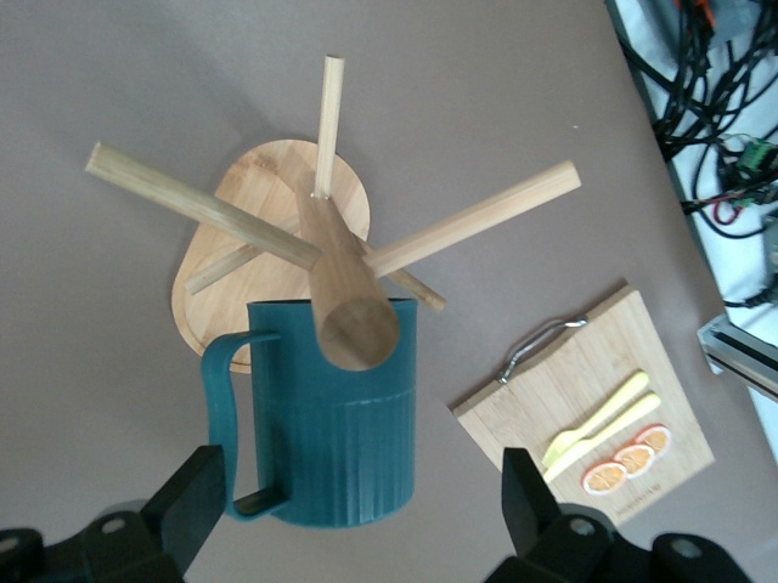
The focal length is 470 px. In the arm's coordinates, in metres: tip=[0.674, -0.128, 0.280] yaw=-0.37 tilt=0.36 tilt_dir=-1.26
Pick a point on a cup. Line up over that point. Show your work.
Cup: at (333, 428)
Spot straight below the gripper: (348, 419)
Offset right in the picture ≈ -0.007 m
Offset up in the picture ≈ -0.003 m
Picture right, in the arm's axes = (cos(yaw), sin(yaw)) = (cos(-0.37), sin(-0.37)) = (0.932, -0.362)
Picture up, in the arm's axes = (-sin(yaw), cos(yaw)) = (0.362, 0.932)
Move = offset right * picture right + offset up * picture up = -0.007 * (0.932, -0.362) + (-0.003) * (0.362, 0.932) = (-0.008, 0.000) m
Target = tip + move = (0.674, -0.128) + (-0.008, 0.000) = (0.666, -0.128) m
Length of the move = sqrt((-0.008)^2 + 0.000^2) = 0.008 m
Lined up to begin with (within 0.02 m)? 0.008 < 0.02, so yes
